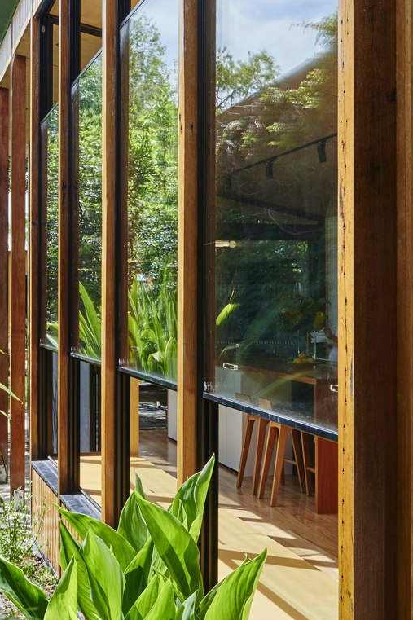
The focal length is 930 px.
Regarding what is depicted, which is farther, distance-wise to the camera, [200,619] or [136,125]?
[136,125]

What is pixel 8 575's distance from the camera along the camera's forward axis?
228 cm

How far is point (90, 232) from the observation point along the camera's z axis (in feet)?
13.1

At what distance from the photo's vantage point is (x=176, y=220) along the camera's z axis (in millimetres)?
2788

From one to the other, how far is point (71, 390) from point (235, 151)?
7.93 ft

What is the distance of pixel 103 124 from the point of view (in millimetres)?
3596

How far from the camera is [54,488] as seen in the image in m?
4.62

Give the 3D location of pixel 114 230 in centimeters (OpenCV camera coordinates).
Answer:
(-35, -30, 349)

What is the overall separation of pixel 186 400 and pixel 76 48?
252 cm

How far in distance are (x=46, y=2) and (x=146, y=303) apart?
2688 millimetres

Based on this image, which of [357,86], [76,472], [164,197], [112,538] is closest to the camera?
[357,86]

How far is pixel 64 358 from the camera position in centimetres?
450

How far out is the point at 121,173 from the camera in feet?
11.4

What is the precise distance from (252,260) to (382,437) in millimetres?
687

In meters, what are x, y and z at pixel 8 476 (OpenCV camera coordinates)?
(-1.42, 1.19, 6.55)

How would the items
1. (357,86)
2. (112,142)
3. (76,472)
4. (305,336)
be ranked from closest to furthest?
1. (357,86)
2. (305,336)
3. (112,142)
4. (76,472)

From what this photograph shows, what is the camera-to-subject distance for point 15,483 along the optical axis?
6.32m

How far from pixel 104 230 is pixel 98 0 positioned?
1.58 m

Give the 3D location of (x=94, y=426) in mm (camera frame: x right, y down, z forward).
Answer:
(-522, 537, 4264)

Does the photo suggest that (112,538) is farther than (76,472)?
No

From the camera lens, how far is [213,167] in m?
2.45

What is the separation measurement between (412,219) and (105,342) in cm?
212

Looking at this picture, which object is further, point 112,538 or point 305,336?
point 112,538
